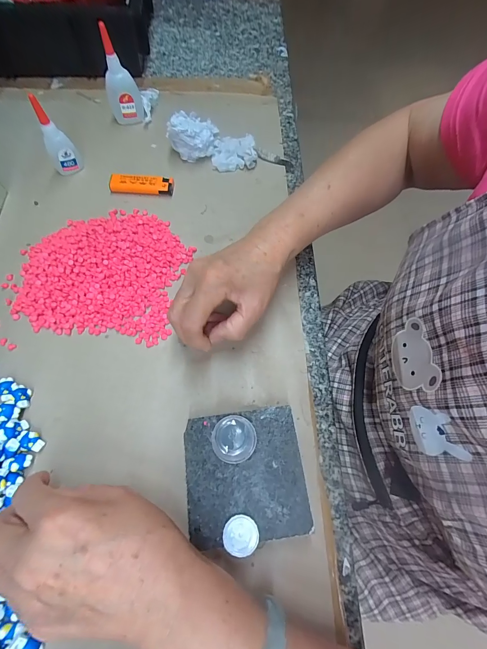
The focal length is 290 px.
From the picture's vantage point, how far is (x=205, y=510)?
23.6 centimetres

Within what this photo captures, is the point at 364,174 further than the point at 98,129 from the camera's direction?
No

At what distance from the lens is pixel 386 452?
11.30 inches

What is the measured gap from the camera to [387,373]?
0.239 metres

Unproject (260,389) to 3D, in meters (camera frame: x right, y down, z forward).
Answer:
(0.017, 0.065, 0.290)

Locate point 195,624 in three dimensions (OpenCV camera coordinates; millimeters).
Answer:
(-26, 160, 156)

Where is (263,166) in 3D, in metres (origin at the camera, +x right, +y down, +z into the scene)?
(0.029, -0.227, 0.422)

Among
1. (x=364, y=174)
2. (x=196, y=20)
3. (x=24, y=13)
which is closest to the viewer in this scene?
(x=364, y=174)

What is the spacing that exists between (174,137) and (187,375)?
318 mm

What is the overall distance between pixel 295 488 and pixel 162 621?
4.85 inches

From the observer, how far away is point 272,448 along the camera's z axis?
0.253 meters

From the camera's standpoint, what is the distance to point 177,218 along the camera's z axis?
37.7 cm

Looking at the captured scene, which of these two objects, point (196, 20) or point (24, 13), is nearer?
point (24, 13)

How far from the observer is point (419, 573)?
29.1cm

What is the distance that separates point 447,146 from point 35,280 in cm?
42.4

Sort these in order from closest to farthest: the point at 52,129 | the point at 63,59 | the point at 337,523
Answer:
the point at 337,523 < the point at 52,129 < the point at 63,59

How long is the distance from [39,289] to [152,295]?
0.115 meters

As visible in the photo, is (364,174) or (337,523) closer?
(337,523)

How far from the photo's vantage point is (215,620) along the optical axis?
0.159 m

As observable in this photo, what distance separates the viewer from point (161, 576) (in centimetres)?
16.5

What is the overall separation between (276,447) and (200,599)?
11.5 centimetres

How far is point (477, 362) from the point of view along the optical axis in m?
0.162

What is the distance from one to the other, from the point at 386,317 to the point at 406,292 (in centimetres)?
2.7
